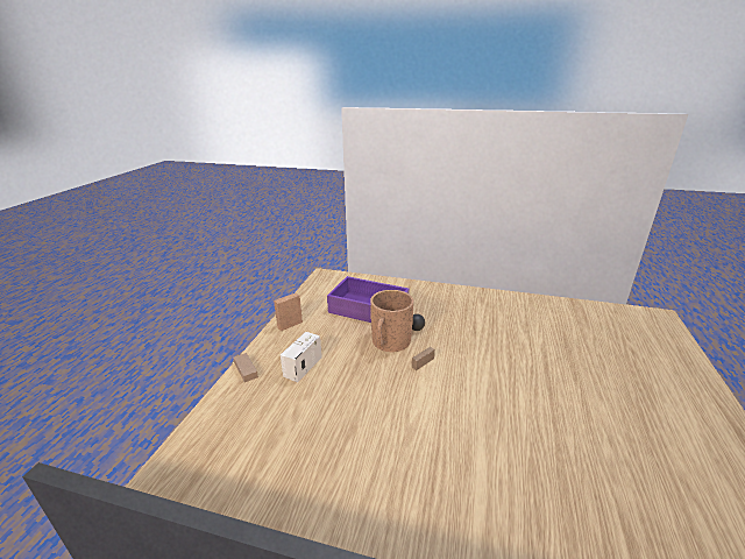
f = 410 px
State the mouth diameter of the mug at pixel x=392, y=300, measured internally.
0.083 meters

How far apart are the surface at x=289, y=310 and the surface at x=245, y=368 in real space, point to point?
0.181 meters

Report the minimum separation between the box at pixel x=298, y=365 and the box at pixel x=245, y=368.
0.050 meters

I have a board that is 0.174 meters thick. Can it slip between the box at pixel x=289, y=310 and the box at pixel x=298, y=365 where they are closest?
nope

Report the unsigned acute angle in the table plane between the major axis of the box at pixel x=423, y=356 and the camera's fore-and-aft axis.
48 deg

